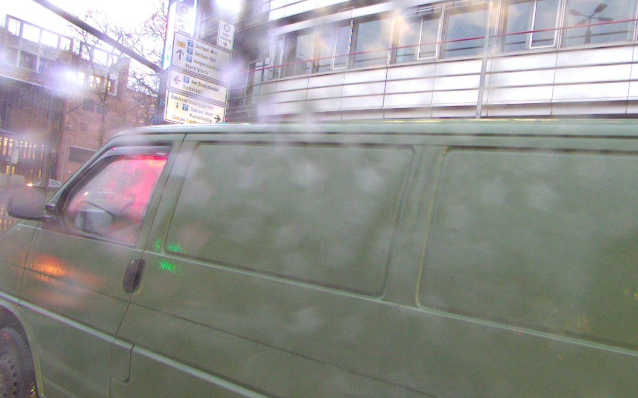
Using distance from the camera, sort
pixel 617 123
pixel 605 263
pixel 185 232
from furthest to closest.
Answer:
pixel 185 232, pixel 617 123, pixel 605 263

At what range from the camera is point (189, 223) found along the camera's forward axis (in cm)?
206

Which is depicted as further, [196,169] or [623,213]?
[196,169]

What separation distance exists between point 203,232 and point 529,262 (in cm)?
131

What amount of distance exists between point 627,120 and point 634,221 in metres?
0.33

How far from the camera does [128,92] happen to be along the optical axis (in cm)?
1564

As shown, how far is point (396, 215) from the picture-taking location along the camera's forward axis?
55.1 inches

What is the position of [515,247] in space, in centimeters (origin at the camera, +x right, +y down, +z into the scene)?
(52, 12, 119)

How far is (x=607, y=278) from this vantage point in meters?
1.19

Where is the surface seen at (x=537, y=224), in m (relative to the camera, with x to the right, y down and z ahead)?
(0.57, 0.06, 1.17)

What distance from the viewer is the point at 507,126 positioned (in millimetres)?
1439

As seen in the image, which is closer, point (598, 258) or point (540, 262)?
point (598, 258)

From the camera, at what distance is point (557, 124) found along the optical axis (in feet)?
4.46

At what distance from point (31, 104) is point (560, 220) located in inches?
2002

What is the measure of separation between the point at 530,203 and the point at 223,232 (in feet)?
3.88

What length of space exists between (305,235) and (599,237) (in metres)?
0.98

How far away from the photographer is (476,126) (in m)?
1.50

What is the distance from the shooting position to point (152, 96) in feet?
51.7

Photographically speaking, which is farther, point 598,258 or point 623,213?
point 623,213

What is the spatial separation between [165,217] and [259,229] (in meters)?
0.61

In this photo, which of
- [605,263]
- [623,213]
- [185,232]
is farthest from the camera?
[185,232]

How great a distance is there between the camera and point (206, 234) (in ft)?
6.54

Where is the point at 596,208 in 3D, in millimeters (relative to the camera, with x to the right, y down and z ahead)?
(715, 22, 1142)
